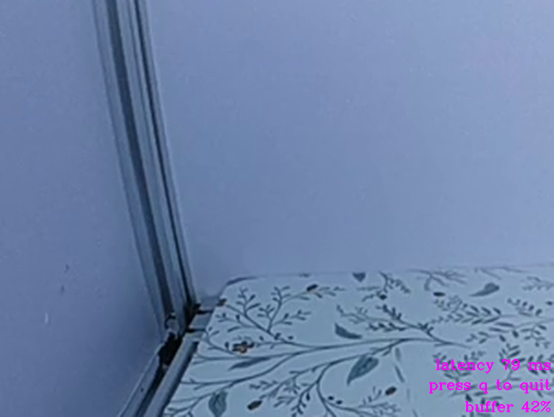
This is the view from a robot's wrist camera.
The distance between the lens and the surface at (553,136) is 45 cm.
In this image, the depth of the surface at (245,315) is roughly 48 cm.
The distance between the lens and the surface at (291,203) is 51 cm.
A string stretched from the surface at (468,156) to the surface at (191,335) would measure 26 cm.
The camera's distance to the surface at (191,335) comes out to 49 cm.
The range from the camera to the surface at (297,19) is 46 cm.
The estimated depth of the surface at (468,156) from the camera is 47 cm.
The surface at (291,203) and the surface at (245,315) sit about 10 cm from each other.
